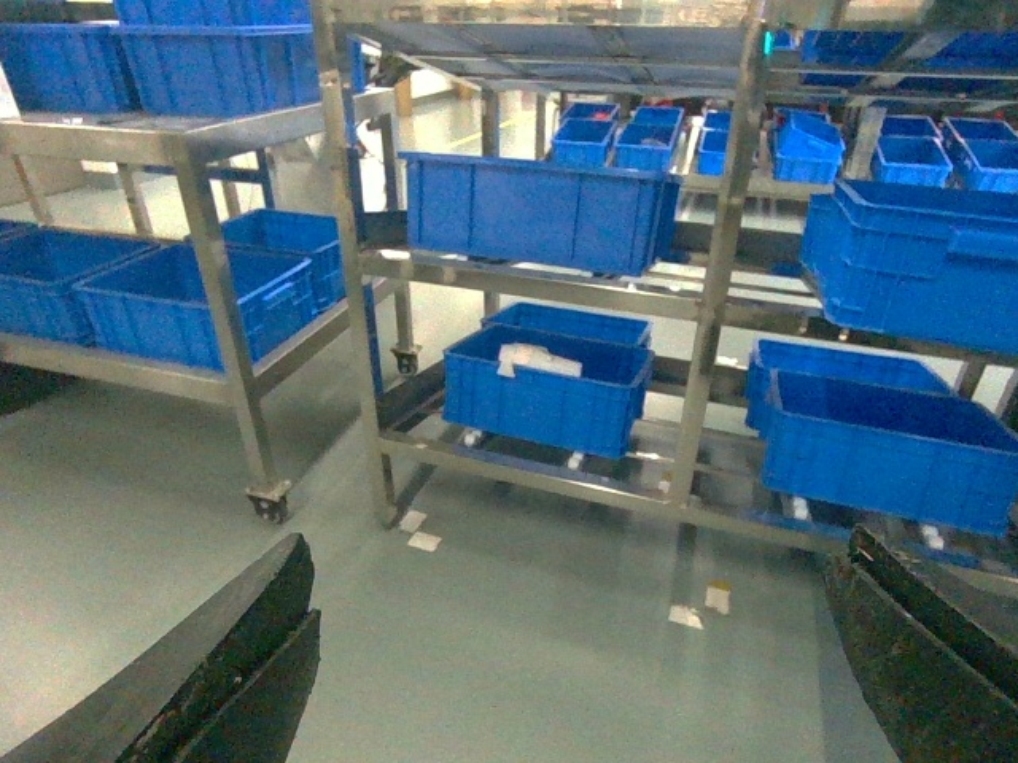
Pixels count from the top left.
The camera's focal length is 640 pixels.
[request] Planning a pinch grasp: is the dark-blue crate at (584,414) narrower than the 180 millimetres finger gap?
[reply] No
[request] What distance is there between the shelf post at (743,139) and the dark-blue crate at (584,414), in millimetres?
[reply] ~627 millimetres
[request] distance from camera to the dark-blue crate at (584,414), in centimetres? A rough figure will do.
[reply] ~134 centimetres
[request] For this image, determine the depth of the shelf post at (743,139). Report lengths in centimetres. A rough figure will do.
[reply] ~88 centimetres
